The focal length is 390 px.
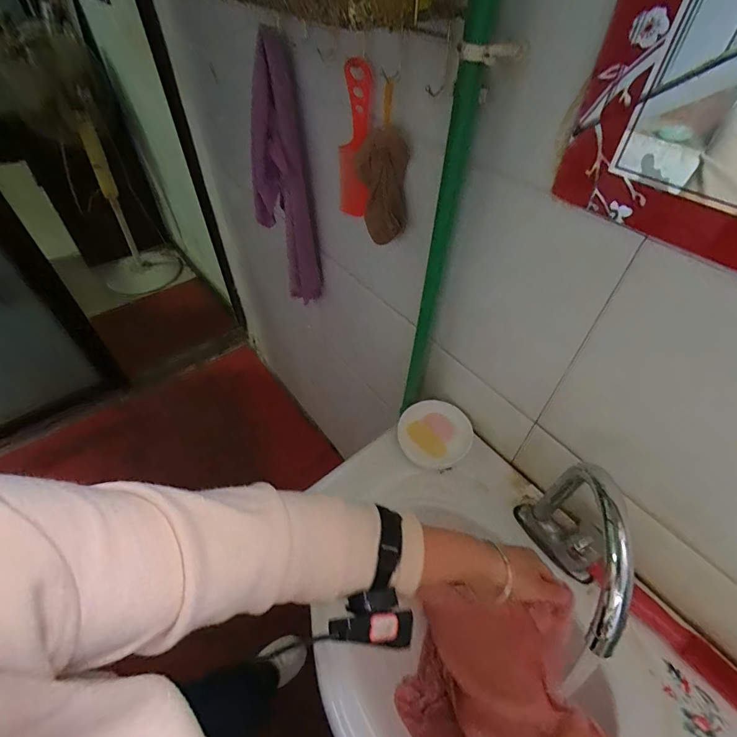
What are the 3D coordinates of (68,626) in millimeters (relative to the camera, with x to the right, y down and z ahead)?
(-136, 117, 179)

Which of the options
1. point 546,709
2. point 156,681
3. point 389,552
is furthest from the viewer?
point 546,709

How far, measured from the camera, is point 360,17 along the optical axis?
1.123 ft

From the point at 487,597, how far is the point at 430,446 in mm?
292

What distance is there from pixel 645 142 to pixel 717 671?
4.753 ft

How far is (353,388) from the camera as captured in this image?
1698 millimetres

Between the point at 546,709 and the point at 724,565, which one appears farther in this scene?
the point at 724,565

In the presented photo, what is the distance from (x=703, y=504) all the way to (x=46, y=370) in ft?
6.977

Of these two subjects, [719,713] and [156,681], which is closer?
[156,681]

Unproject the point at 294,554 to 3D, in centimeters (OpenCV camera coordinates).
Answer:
(-5.9, 14.9, 31.5)

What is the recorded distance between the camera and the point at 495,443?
27.19 inches

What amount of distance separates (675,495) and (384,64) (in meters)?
0.675

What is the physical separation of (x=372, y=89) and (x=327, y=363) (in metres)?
1.266

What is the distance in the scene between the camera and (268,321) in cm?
183.8

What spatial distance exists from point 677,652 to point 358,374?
1246 mm

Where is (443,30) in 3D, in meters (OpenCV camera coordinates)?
(0.079, -0.353, 0.412)

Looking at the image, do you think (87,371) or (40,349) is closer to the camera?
(40,349)

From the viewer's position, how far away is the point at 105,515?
0.210 m

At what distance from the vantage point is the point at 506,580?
409mm

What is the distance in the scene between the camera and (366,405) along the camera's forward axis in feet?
5.557

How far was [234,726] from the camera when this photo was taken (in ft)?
3.385

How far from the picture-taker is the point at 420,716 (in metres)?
0.513

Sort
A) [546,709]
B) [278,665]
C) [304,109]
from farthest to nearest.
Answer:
[278,665] → [304,109] → [546,709]
